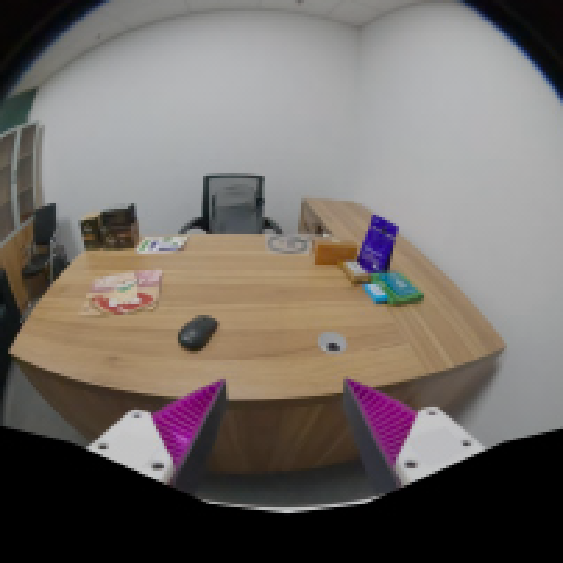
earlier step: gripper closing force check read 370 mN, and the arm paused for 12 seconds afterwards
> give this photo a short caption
robot gripper facing an office desk
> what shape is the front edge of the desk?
it's a wide, outward curve.
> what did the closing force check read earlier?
it read 370 mN.
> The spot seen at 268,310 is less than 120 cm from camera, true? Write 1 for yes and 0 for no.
1
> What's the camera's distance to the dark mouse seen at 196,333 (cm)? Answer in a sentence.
The distance between the lens and the dark mouse seen at 196,333 is 48.2 cm.
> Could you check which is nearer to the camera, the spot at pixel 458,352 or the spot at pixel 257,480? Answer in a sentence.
Looking at the spot at pixel 458,352 and the spot at pixel 257,480, the camera sits closer to the spot at pixel 458,352.
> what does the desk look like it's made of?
wood or wood-look laminate
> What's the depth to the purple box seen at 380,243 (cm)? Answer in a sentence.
Relative to the camera, the purple box seen at 380,243 sits at a depth of 79.3 cm.
